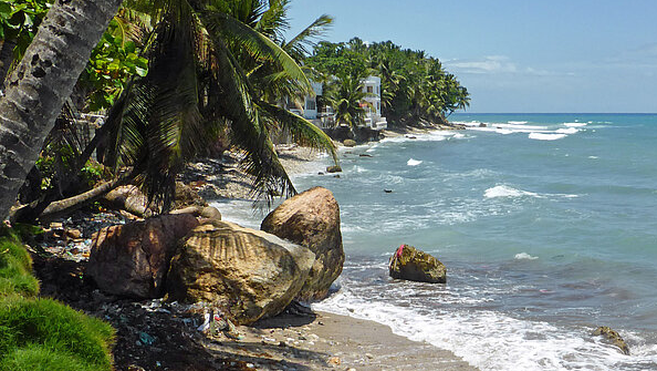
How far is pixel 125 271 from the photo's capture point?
904 centimetres

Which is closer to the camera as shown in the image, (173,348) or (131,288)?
(173,348)

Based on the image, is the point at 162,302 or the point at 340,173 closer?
the point at 162,302

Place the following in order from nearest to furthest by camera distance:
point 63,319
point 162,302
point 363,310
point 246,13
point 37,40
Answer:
point 37,40 → point 63,319 → point 162,302 → point 363,310 → point 246,13

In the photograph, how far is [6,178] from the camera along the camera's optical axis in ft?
13.4

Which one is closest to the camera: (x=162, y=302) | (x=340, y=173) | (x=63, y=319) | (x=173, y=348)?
(x=63, y=319)

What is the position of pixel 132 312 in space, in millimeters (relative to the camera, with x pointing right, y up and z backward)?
(-2590, -1681, -8197)

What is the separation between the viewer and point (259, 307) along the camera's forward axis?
8920 millimetres

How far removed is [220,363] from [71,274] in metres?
3.59

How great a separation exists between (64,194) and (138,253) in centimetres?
598

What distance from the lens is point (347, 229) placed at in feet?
63.2

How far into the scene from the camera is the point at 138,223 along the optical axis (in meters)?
9.63

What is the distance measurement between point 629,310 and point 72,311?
398 inches

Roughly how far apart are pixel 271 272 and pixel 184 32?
407 centimetres

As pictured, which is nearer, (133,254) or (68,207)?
(133,254)

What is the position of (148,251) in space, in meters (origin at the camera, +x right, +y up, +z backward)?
(-2.70, -1.00, -9.30)

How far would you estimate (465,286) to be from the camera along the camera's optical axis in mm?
12955

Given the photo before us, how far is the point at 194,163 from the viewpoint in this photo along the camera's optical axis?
31.3 meters

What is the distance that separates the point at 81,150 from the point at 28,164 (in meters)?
7.14

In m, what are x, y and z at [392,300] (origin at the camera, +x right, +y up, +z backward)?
(1.24, -2.23, -11.64)

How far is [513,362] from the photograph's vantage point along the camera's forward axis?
8499 mm

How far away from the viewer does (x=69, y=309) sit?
17.0 ft

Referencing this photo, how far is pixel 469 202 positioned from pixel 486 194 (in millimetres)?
2811
